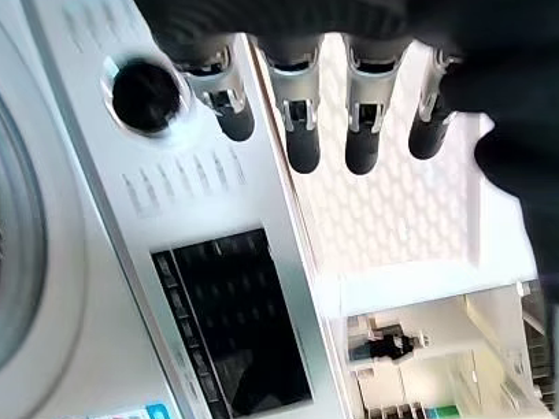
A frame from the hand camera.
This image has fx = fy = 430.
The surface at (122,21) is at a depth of 29.1 cm.
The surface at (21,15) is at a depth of 29.7 cm.
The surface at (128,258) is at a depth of 31.7 cm.
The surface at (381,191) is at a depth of 31.3 cm.
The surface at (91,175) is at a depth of 30.9 cm.
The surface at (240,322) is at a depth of 32.0 cm.
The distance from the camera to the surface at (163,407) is 33.6 cm.
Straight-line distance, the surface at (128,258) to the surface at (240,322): 9.2 cm.
